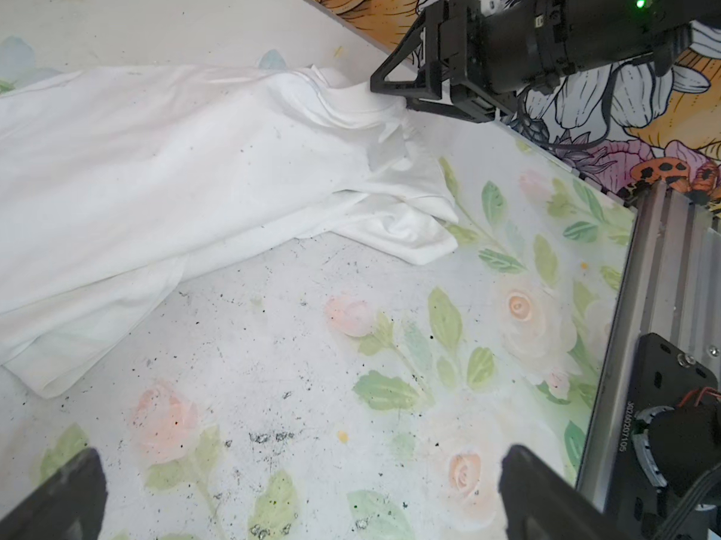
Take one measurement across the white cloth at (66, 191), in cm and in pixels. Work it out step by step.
Actual span ~ 22.5 cm
Edge pixels: (36, 85), (111, 347)
Apparent span = sqrt((111 - 36)**2 + (347 - 85)**2) = 273 px
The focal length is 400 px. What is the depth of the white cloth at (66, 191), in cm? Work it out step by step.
Distance from the camera = focal length * actual span / apparent span = 400 * 22.5 / 273 = 33.0 cm
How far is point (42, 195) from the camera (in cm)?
30.9
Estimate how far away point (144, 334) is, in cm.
30.2
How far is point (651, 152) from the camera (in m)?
0.476
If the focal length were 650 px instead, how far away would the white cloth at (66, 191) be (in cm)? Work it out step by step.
Distance from the camera = focal length * actual span / apparent span = 650 * 22.5 / 273 = 53.6 cm
